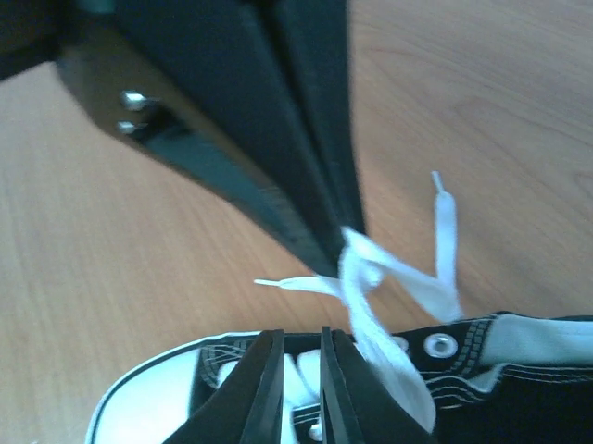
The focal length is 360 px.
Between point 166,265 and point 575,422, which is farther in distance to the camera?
point 166,265

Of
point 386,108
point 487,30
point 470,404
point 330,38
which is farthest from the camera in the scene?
point 487,30

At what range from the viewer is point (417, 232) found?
22.0 cm

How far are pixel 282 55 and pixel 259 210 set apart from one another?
3.9cm

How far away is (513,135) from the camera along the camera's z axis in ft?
0.796

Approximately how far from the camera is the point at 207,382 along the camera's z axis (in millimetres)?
153

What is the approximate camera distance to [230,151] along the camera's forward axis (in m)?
0.065

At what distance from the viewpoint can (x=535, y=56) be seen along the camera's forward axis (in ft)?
0.910

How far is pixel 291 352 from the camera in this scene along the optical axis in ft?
0.487

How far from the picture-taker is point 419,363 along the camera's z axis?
0.420 ft

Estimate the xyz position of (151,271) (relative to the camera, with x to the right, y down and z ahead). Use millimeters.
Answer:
(-98, 34, 243)

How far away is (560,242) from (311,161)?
0.626 feet

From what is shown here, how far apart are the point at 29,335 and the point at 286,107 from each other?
0.260 m

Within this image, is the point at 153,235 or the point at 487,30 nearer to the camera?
the point at 153,235

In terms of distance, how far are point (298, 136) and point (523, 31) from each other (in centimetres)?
32.3

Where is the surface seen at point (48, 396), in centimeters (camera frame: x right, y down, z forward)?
(-14.6, 10.3, 21.0)

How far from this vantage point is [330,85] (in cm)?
7.3

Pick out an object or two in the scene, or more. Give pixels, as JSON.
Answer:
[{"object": "lace", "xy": [362, 319]}]
